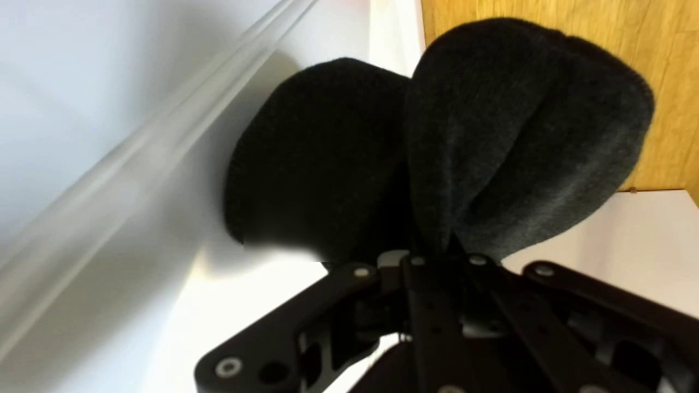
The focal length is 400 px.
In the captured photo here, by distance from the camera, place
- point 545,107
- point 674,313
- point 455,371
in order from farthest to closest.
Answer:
point 545,107 > point 674,313 > point 455,371

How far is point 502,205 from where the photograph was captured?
152mm

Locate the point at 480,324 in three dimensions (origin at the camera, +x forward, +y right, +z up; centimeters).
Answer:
(10.8, 3.5, -3.4)

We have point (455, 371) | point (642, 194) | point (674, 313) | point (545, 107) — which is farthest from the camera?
point (642, 194)

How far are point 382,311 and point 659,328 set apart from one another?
69mm

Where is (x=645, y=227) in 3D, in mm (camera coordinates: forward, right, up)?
(1283, 941, -91)

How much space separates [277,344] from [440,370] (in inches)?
1.46

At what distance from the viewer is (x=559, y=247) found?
1.271 m

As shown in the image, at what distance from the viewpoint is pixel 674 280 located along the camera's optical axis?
3.780 ft

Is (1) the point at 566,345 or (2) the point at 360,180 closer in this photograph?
(1) the point at 566,345

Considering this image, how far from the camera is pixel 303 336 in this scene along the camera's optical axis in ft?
0.309

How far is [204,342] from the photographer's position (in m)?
0.197

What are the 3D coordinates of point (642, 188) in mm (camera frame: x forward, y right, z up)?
(1374, 998, 35)

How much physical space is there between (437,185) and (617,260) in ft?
4.373

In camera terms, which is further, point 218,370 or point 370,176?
point 370,176

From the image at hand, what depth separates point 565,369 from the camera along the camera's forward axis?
0.074 meters

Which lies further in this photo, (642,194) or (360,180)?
(642,194)

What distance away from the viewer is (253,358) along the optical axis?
0.086 m

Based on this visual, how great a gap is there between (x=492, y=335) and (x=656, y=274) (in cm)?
137.9

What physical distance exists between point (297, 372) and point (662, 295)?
1381mm

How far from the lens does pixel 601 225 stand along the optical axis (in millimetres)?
1304

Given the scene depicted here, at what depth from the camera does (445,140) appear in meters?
0.140

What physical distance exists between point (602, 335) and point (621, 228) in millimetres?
1428
